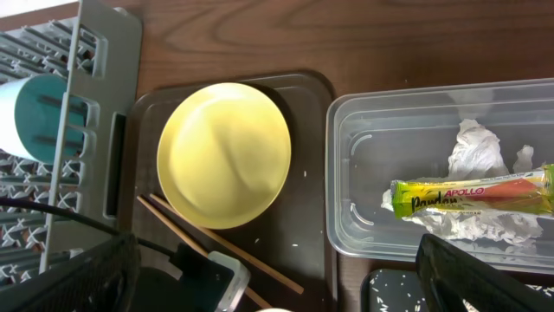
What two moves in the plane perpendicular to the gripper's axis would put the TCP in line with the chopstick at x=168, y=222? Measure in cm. left 14.6 / down 17.1
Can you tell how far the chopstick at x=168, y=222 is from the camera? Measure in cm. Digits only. 38.1
